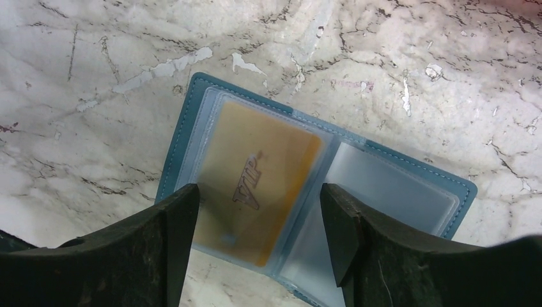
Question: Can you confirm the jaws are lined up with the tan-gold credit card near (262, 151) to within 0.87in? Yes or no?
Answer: Yes.

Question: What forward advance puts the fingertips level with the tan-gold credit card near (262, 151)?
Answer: The axial distance from the jaws to the tan-gold credit card near (262, 151) is 18mm.

